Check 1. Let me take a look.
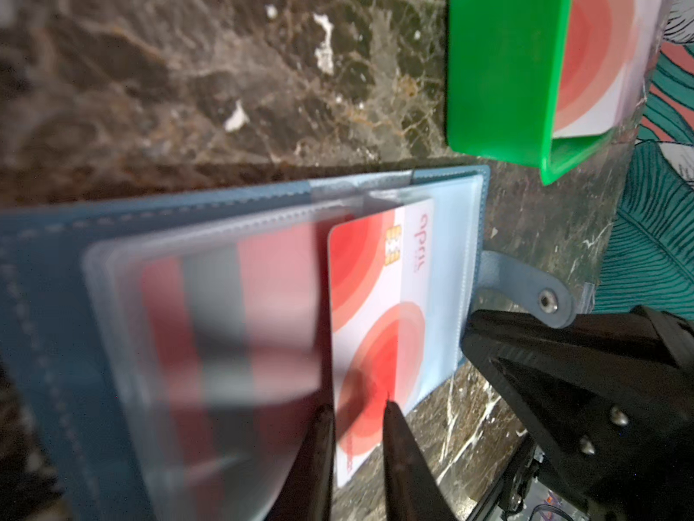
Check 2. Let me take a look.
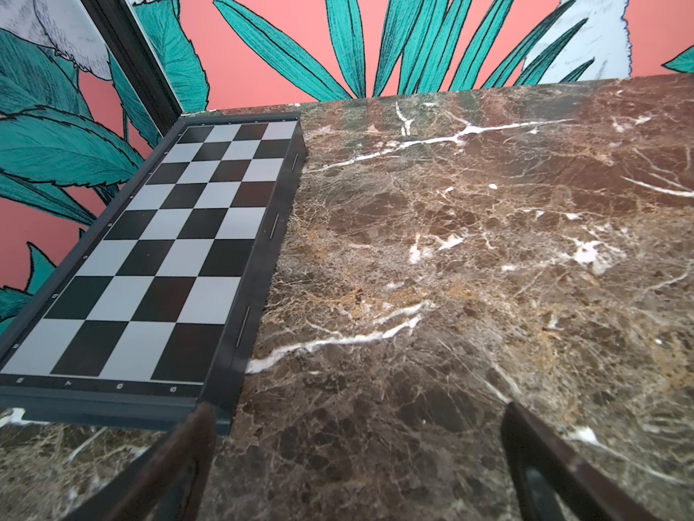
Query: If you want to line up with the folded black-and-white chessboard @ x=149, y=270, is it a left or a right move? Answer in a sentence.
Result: I'd say left.
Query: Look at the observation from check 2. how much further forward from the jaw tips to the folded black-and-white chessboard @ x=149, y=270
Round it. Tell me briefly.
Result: Something like 9 cm.
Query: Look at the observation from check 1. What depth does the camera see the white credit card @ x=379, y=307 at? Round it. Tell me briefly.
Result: Depth: 10 cm.
